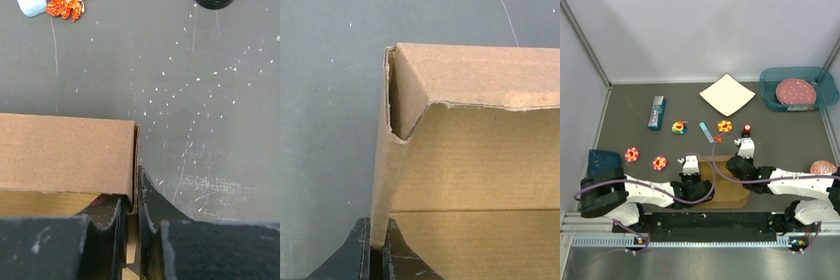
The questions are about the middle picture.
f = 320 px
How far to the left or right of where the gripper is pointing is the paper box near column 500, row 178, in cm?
right: 6.2 cm
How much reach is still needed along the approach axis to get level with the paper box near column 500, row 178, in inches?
0.9 in
